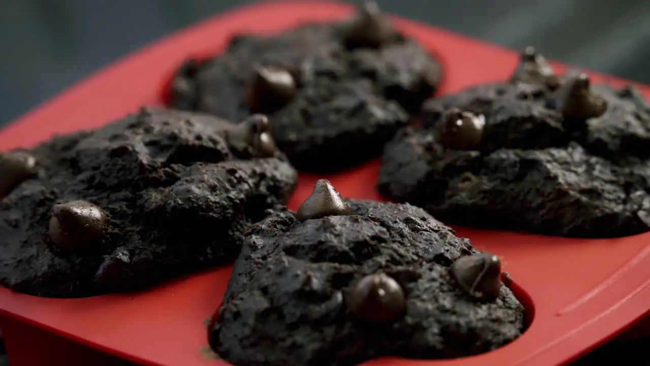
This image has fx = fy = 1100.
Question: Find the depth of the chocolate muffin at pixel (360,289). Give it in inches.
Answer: 9 in

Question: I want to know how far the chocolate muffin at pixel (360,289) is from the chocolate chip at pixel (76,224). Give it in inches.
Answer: 3 in

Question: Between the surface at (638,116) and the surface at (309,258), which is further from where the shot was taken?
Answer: the surface at (638,116)

